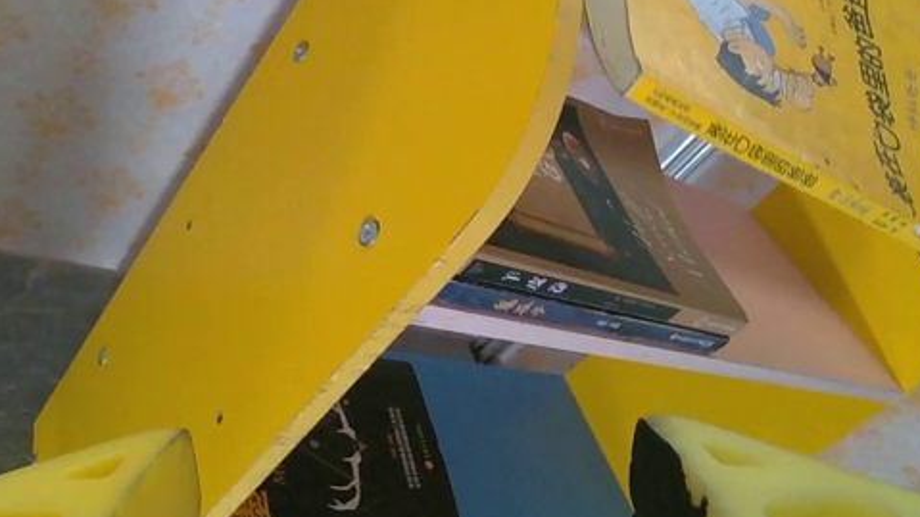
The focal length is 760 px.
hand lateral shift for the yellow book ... Right 18.3 centimetres.
